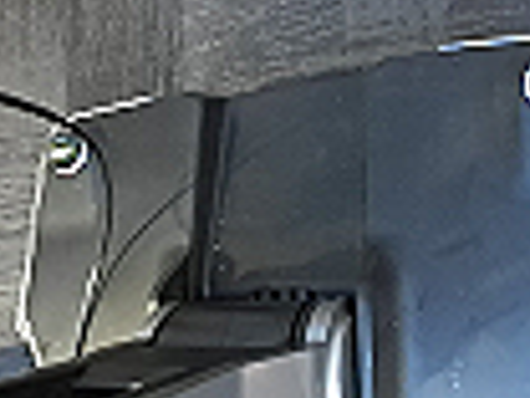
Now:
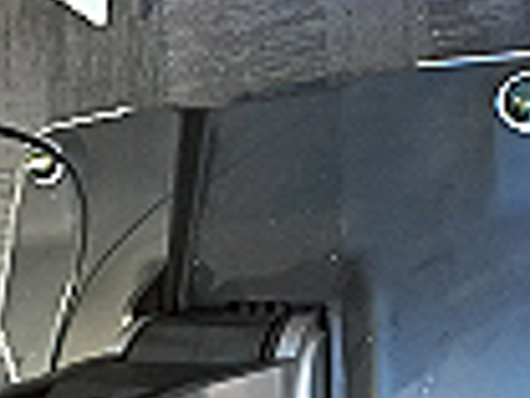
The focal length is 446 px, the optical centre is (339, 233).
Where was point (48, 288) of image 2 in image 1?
[73, 277]
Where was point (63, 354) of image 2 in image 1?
[89, 339]
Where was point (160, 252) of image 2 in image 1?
[183, 240]
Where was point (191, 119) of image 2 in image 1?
[211, 109]
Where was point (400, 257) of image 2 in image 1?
[425, 243]
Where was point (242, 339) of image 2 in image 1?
[270, 323]
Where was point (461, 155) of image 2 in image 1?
[487, 138]
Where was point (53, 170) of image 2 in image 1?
[73, 161]
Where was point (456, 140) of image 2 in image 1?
[481, 123]
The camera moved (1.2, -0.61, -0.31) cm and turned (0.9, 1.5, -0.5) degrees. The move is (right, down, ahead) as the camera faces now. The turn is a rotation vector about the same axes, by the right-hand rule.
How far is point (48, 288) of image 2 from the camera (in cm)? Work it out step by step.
Same point in image 1: (73, 277)
Lens distortion: small
Corrected for the turn = (73, 277) rotated by (-0.9, -1.5, 0.5) degrees = (56, 282)
Parallax in x = 56 - 48 = 8 px, too small to triangulate
Depth by eye ≈ 51.2 cm
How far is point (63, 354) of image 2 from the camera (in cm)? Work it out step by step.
Same point in image 1: (89, 339)
Lens distortion: small
Corrected for the turn = (89, 339) rotated by (-0.9, -1.5, 0.5) degrees = (71, 346)
Parallax in x = 71 - 63 = 8 px, too small to triangulate
Depth by eye ≈ 48.9 cm
